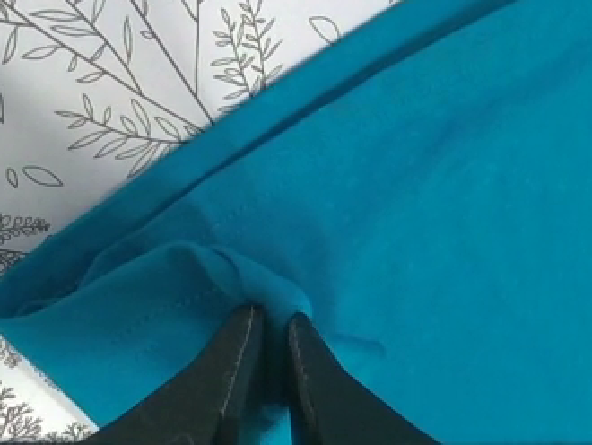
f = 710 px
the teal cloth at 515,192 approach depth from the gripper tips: 9 cm
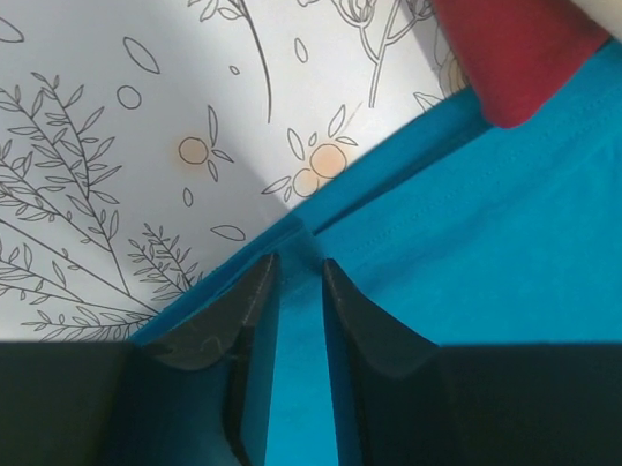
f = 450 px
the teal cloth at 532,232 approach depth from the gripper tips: 3 cm
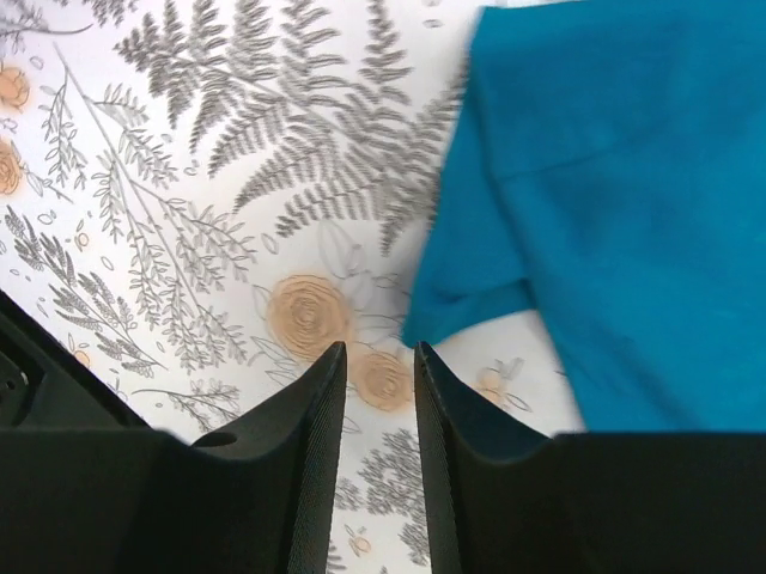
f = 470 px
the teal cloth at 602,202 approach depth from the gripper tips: 3 cm
